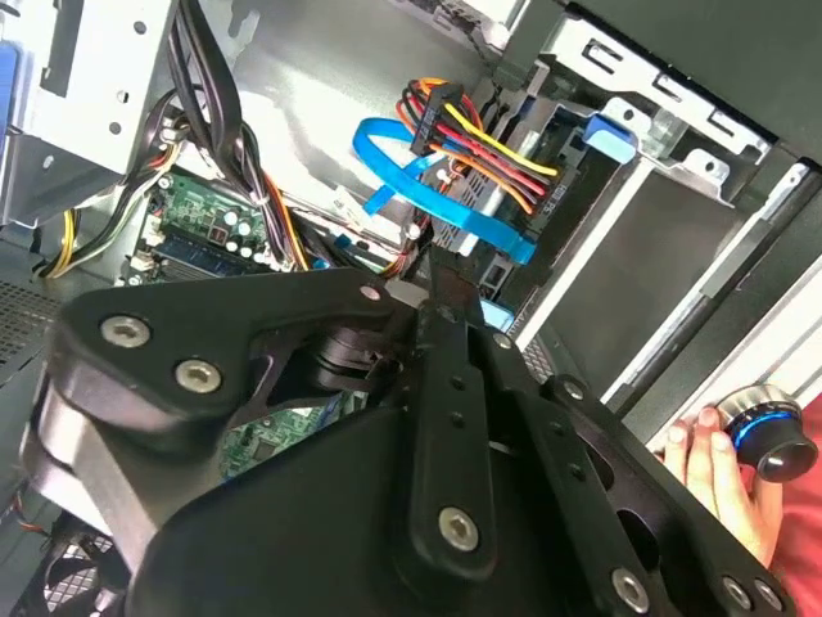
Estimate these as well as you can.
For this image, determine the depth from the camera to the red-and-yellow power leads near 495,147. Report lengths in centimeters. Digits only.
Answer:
17.0
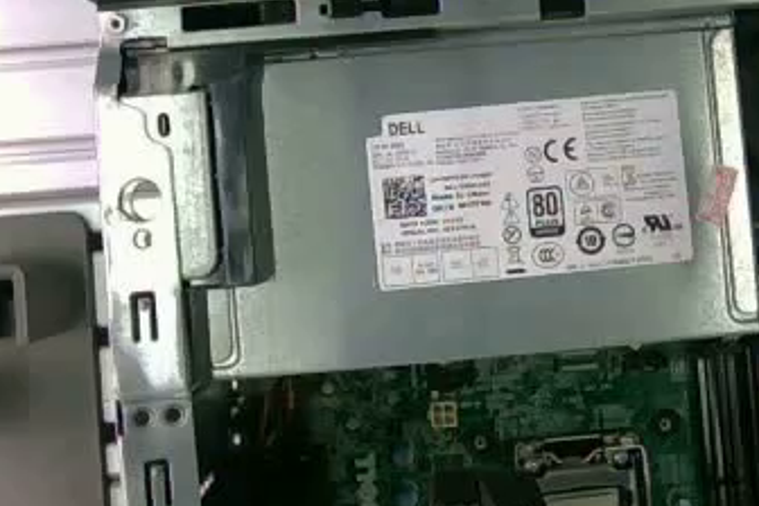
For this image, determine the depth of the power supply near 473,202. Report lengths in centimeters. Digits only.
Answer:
21.9
